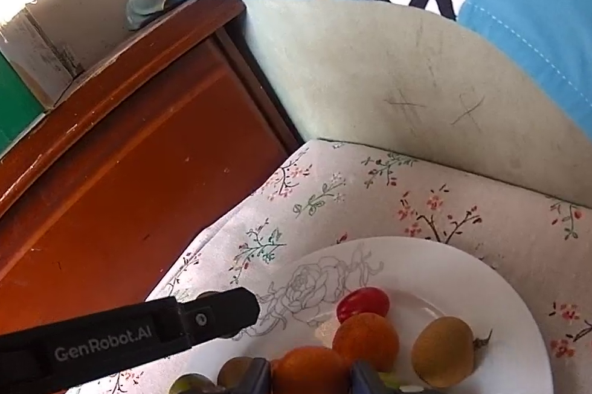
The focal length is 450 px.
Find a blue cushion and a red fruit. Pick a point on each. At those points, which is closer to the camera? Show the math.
Blue cushion: pixel (584, 9), depth ≈ 12.0 cm
Red fruit: pixel (362, 301), depth ≈ 21.5 cm
Compare the depths: 12.0 < 21.5
Answer: blue cushion
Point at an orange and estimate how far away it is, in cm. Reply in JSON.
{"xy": [309, 380], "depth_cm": 12.8}
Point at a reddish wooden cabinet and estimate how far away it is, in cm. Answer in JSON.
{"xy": [101, 219], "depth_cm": 32.1}
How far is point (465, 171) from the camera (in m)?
0.253
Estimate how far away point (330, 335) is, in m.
0.234
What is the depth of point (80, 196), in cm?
30.5
